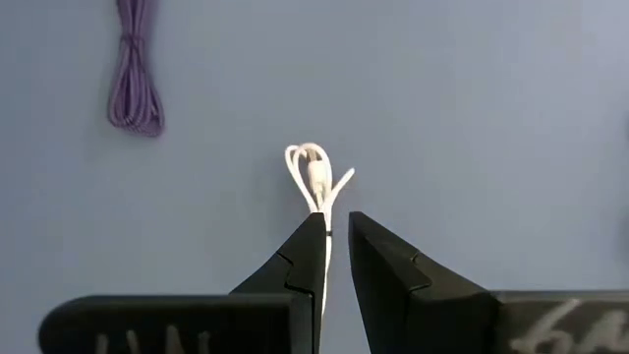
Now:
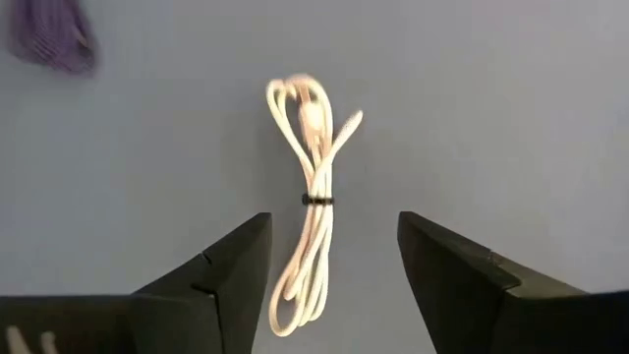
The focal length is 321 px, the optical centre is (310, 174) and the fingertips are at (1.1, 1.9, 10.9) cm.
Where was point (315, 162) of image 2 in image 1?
[319, 204]
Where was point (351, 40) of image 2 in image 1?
[346, 118]
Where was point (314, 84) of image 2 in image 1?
[319, 149]
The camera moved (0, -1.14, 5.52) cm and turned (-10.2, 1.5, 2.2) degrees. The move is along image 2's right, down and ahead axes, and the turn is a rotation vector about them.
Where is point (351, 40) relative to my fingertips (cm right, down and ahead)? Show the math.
Same point in image 1: (346, 118)
Lens distortion: small
Without the rotation = (346, 118) rotated by (10.2, -1.5, -2.2) degrees = (336, 56)
Parallax in y = 56 − 40 = 16 px
Pixels from centre = 56 − 174 = -118 px
Depth = (focal length × move down − pixels from centre × move ahead) / parallax = (321 × (-1.14) − (-118) × 5.52) / 16 = (-365.94 − (-651.36)) / 16 = 285.42 / 16 = 17.8 cm
Right of the camera = (x − centre x) × depth / focal length = (351 − 310) × 17.8 / 321 = 2.3 cm
Down from the camera = (y − centre y) × depth / focal length = (40 − 174) × 17.8 / 321 = -7.4 cm
Offset = (right, down, depth) − fingertips = (2.3, -7.4, 17.8) − (1.1, 1.9, 10.9) = (1.2, -9.3, 6.9) cm
Between the fingers? no
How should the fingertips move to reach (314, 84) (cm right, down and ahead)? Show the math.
Same point in image 1: (319, 149)
Lens distortion: small
Without the rotation = (319, 149) rotated by (10.2, -1.5, -2.2) degrees = (309, 90)
Parallax in y = 90 − 84 = 6 px, too small to triangulate
Estimated depth ≈ 16.2 cm
Right of the camera = (x − centre x) × depth / focal length = (314 − 310) × 16.2 / 321 = 0.2 cm
Down from the camera = (y − centre y) × depth / focal length = (84 − 174) × 16.2 / 321 = -4.5 cm
Offset = (right, down, depth) − fingertips = (0.2, -4.5, 16.2) − (1.1, 1.9, 10.9) = (-0.9, -6.4, 5.3) cm
Between the fingers? no
